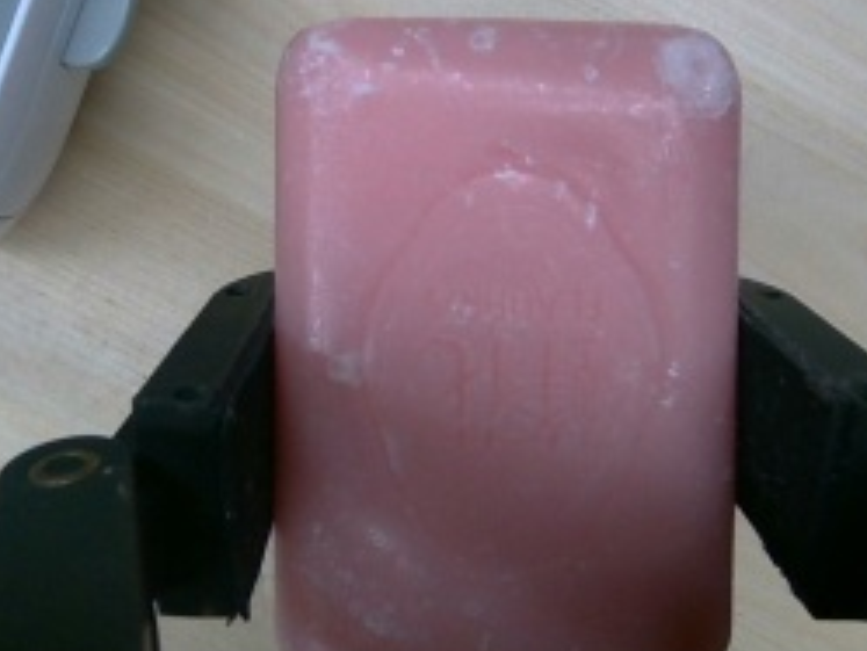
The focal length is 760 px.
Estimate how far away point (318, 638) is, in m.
0.079
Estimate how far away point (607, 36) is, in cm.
7.8
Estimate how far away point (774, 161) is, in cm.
18.1
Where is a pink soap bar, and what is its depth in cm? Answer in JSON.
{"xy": [510, 151], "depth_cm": 7.7}
